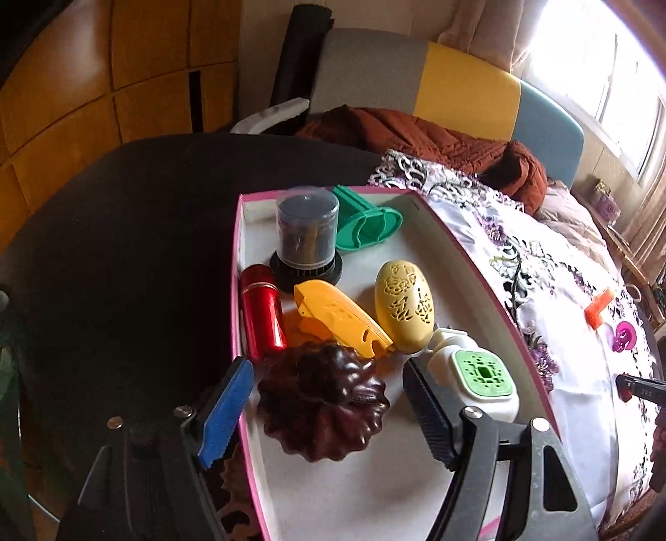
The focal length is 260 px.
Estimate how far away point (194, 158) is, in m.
0.344
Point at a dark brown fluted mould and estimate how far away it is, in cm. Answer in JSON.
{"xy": [322, 403], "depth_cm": 10.2}
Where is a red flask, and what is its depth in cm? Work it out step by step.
Pixel: (260, 295)
Opposite edges: (243, 315), (281, 309)
Apparent size = sqrt((281 - 243)**2 + (315 - 309)**2) = 38 px
Physical size ~ 2.4 cm
Depth = focal length * physical size / apparent size = 260 * 2.4 / 38 = 16.4 cm
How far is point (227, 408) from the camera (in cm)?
8.2
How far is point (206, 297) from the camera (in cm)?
18.4
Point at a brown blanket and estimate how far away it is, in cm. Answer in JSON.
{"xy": [510, 167], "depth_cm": 50.9}
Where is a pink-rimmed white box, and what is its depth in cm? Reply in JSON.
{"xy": [387, 491], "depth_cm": 10.9}
